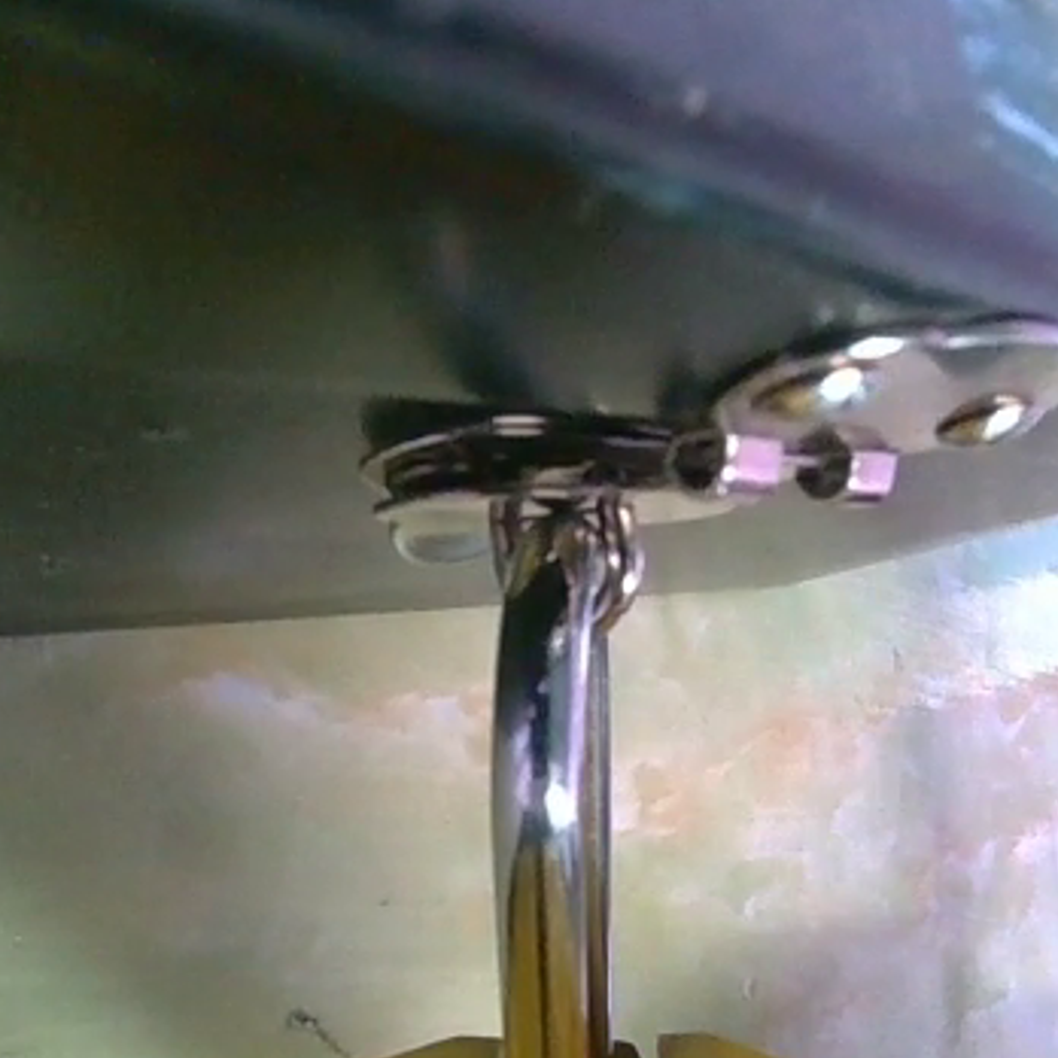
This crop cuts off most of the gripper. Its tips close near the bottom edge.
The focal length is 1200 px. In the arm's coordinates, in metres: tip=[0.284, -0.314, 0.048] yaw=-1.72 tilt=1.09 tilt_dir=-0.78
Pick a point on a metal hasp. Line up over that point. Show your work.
Metal hasp: pixel (554, 487)
Going straight down, the gripper lands at: (325, 1019)
Offset right in the image ≈ -0.025 m, ignoring height (the point only appears right of the landing spot because of the viewpoint)
Offset up in the image ≈ 0.032 m
Image right, in the arm's axes = (cos(yaw), sin(yaw)) = (cos(-1.72), sin(-1.72)) = (-0.149, -0.989)
Image up, in the arm's axes = (-sin(yaw), cos(yaw)) = (0.989, -0.149)
Move = offset right × image right + offset up × image up = -0.025 × (-0.149, -0.989) + 0.032 × (0.989, -0.149) = (0.035, 0.020) m
New position = tip + move = (0.284, -0.314) + (0.035, 0.020) = (0.319, -0.294) m
Distance to move = √(0.035² + 0.020²) = 0.040 m
Lined up before the move (within 0.02 m)? 0.040 ≥ 0.02, so no
